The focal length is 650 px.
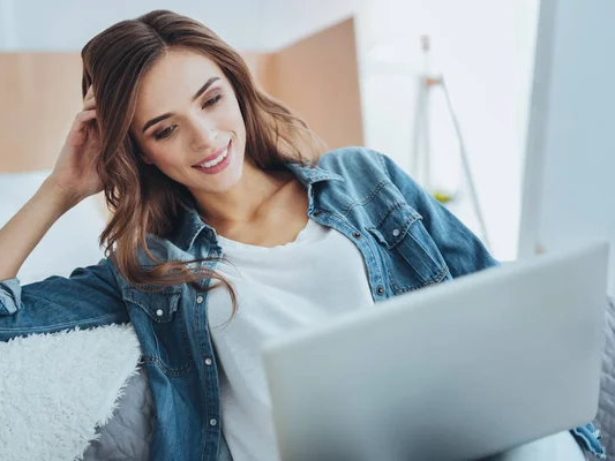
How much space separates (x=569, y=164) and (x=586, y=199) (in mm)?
118

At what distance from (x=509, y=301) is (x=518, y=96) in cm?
186

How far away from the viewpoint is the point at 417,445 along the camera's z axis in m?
0.67

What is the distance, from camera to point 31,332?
1053 millimetres

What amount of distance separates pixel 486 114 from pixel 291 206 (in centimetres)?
139

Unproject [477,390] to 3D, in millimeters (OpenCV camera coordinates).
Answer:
(166, 156, 639)

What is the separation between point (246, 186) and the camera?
51.1 inches

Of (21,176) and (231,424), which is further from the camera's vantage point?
(21,176)

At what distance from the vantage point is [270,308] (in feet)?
3.58

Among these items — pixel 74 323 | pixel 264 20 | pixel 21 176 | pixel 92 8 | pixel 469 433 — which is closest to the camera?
pixel 469 433

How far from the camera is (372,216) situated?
4.05ft

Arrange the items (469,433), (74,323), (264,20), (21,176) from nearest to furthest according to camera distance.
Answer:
(469,433)
(74,323)
(21,176)
(264,20)

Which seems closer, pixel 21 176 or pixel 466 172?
pixel 21 176

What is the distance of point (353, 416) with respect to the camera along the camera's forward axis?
612 millimetres

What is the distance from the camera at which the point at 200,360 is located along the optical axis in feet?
3.56

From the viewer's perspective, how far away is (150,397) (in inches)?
40.9

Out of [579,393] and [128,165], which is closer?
[579,393]

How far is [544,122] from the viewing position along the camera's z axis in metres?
1.99

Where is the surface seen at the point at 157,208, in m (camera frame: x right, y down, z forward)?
(-0.29, -0.04, 1.25)

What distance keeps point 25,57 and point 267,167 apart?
47.7 inches

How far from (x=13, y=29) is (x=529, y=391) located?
2.06m

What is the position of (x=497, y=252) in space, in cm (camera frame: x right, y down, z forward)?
(72, 8, 246)

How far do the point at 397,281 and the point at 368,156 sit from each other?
276 millimetres
